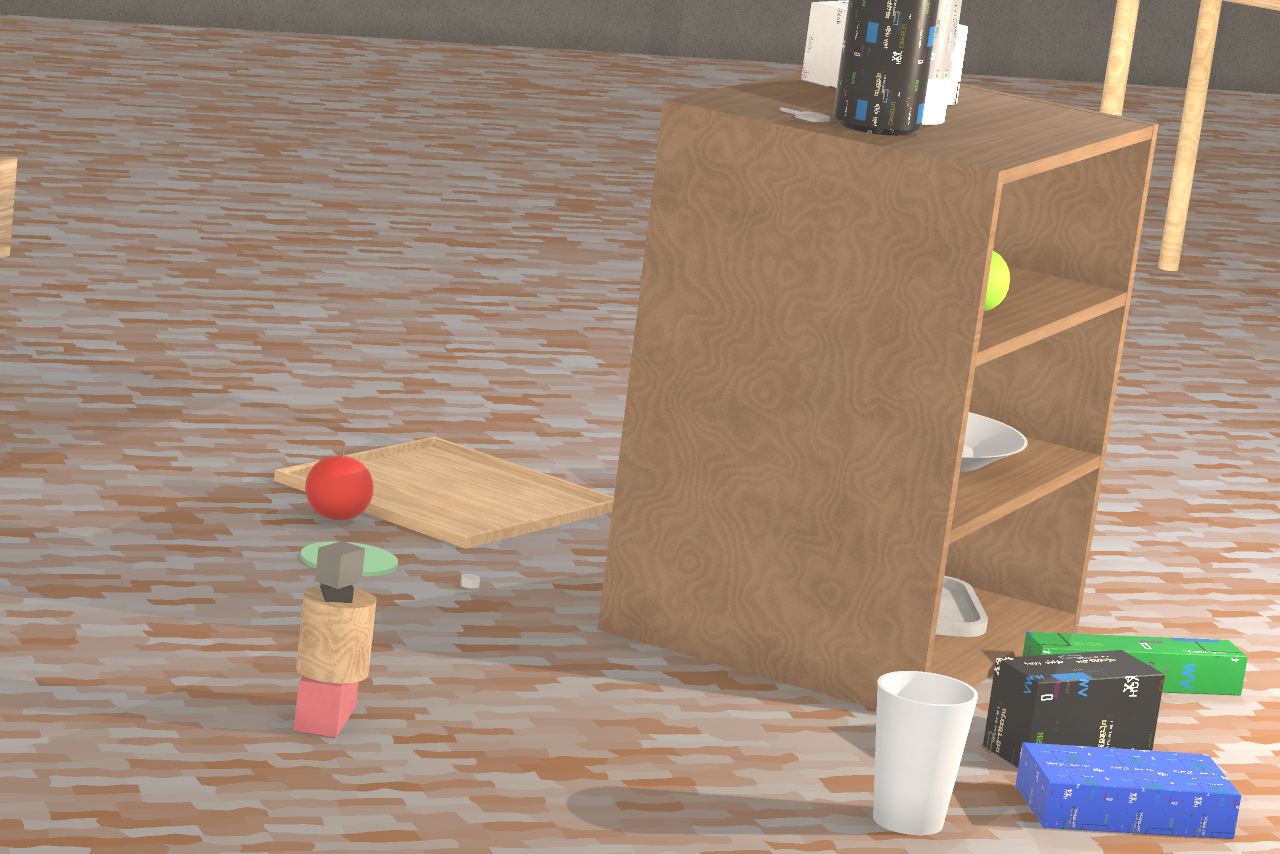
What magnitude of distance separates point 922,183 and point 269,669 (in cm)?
67.6

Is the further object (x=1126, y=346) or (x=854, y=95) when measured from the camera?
(x=1126, y=346)

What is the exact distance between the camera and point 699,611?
3.249 metres

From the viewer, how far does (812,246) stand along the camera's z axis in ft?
10.288

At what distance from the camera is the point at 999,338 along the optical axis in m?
3.157

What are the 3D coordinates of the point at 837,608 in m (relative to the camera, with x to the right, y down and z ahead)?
(0.169, 0.155, 3.185)

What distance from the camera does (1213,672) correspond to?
332.9 centimetres

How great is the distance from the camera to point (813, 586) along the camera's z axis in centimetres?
319.2

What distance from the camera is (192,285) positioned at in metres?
4.357

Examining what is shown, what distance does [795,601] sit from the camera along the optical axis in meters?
3.203

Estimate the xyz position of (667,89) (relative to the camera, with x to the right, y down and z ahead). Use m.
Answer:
(0.045, -0.548, 6.042)

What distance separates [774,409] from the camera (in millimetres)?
3180

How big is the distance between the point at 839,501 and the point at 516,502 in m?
0.560

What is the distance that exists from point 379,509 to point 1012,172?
786 mm

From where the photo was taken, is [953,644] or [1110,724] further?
[953,644]

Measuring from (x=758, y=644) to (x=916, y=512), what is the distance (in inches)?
7.81

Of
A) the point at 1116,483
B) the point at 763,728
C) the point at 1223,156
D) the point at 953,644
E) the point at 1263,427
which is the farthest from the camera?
the point at 1223,156
